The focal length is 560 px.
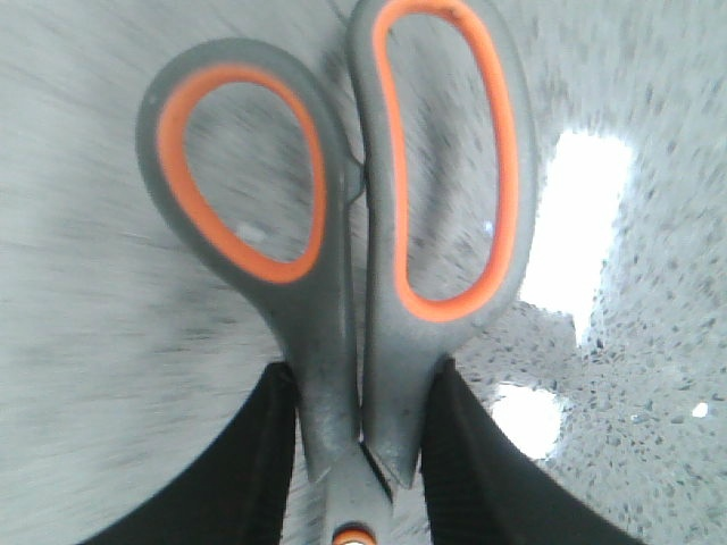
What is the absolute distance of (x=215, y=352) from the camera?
187mm

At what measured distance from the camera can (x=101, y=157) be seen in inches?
7.23

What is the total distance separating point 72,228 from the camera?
188 mm

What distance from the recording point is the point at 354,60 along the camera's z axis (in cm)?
11.0

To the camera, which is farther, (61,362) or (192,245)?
(61,362)

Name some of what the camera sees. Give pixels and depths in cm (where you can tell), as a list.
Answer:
- speckled bench [92, 341]: 19.2 cm
- scissors [352, 261]

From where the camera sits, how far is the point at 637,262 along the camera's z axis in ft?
0.554

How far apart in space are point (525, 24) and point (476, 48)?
65 millimetres

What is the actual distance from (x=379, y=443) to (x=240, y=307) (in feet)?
0.291

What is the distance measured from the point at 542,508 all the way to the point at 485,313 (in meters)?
0.045

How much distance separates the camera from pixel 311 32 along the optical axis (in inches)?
6.74

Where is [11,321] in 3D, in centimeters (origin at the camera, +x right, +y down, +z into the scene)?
(-12.1, 2.5, 19.4)

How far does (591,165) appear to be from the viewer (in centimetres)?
16.7

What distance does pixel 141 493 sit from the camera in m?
0.197

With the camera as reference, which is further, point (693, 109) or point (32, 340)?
point (32, 340)

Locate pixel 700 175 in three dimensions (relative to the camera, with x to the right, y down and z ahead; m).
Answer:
(0.098, -0.022, 0.164)

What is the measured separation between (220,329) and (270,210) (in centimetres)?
4.3

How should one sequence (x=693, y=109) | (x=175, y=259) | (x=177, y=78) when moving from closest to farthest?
(x=177, y=78) → (x=693, y=109) → (x=175, y=259)
